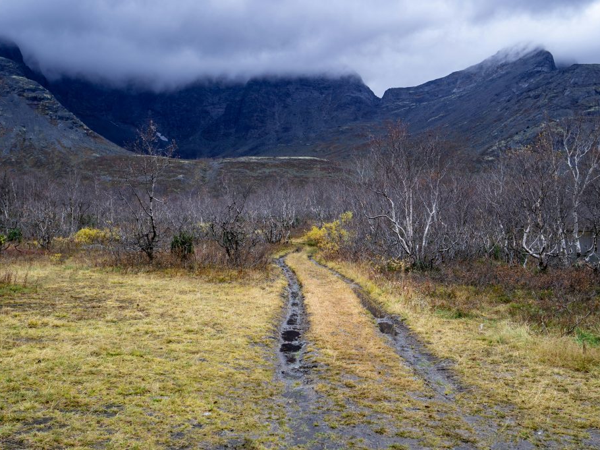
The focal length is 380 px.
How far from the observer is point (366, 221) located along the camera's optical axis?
32.6 meters

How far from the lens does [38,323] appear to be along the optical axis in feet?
34.5

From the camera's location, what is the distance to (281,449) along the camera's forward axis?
5619mm

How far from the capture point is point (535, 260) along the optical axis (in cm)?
2517

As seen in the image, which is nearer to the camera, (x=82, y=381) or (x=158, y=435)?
(x=158, y=435)

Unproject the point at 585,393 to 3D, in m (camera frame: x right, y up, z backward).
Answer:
(5.62, -3.30, -7.61)

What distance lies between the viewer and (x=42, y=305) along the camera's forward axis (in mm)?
12909

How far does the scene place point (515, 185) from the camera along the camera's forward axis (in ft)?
81.4

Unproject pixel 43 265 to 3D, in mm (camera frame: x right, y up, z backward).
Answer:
(-15247, -2392, -22788)

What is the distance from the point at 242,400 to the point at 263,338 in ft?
13.8

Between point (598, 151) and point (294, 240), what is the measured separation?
32680mm

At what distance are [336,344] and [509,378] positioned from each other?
4294 millimetres

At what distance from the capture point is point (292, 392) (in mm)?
7823

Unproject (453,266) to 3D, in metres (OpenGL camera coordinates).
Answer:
(8.79, -2.38, -22.13)

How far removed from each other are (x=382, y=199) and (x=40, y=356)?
90.0 ft

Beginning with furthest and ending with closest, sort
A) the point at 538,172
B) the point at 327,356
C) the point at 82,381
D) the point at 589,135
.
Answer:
1. the point at 589,135
2. the point at 538,172
3. the point at 327,356
4. the point at 82,381

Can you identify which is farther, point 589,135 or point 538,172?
point 589,135

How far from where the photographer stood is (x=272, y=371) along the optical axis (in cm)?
886

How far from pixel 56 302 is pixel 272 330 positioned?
7914 mm

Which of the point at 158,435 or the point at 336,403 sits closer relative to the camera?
the point at 158,435

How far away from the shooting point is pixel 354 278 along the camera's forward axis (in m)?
21.9

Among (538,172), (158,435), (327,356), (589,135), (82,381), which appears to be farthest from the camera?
(589,135)

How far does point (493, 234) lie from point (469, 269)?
10.4 m
